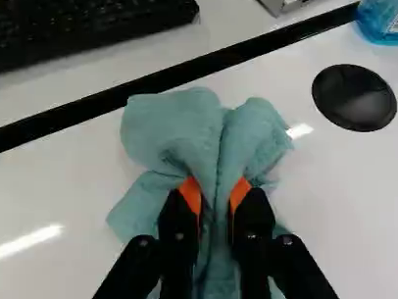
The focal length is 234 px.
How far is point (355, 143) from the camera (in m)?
0.235
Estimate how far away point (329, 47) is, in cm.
28.9
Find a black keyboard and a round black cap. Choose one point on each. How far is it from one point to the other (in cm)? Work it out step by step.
Black keyboard: pixel (41, 27), depth ≈ 26.0 cm
Round black cap: pixel (354, 97), depth ≈ 25.5 cm
Gap across the image ≈ 35.8 cm
Depth gap = 26.0 - 25.5 = 0.5 cm
Total distance = sqrt(gap across the image^2 + depth gap^2) = sqrt(35.8^2 + 0.5^2) = 35.8 cm
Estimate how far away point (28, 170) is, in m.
0.226
